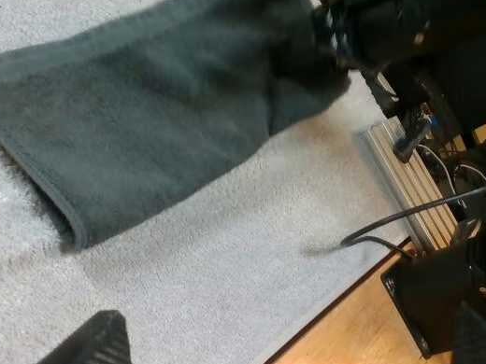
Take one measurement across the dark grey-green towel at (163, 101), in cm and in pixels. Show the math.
Physical size: about 15.3 cm
Edges: (122, 18), (204, 184)
Size in pixels = sqrt((204 - 122)^2 + (184 - 18)^2) = 185 px
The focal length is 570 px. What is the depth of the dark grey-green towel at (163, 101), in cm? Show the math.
Distance = focal length * physical size / size in pixels = 570 * 15.3 / 185 = 47.1 cm
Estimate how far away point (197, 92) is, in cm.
48.1
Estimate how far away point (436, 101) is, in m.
1.316
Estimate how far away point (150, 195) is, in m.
0.419
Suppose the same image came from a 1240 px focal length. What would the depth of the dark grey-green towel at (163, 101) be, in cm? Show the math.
Distance = focal length * physical size / size in pixels = 1240 * 15.3 / 185 = 102.6 cm
